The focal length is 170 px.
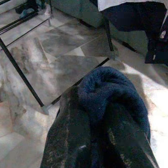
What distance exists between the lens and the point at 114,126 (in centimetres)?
6.2

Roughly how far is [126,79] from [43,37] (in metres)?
1.173

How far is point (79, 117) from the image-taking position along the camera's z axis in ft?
0.205

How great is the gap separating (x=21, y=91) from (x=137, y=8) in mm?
711

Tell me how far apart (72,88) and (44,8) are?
1350 millimetres

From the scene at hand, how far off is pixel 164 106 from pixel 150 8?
22.13 inches

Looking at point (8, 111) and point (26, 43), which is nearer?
point (8, 111)

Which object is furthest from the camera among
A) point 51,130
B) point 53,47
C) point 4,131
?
point 53,47

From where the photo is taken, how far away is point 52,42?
3.732ft

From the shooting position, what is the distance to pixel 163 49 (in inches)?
15.85

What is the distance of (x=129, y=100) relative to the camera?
7.1 centimetres

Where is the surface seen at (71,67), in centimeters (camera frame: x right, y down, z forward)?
(-7.4, -9.6, 100.3)

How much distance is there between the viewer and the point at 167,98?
86.4 centimetres

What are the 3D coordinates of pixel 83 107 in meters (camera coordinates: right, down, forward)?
(0.000, 0.009, 0.068)

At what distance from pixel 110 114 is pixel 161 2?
0.398 m

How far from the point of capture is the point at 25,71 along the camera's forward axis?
100.2 centimetres

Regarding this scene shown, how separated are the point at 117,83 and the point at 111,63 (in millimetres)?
947

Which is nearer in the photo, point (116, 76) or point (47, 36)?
point (116, 76)

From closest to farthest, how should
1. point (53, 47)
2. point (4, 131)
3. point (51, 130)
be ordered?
point (51, 130) → point (4, 131) → point (53, 47)

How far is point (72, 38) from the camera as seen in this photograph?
1.153 meters

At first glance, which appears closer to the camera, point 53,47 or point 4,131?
point 4,131

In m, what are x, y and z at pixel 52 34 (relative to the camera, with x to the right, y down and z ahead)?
(-0.218, -0.343, 1.183)

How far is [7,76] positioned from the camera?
3.215 ft
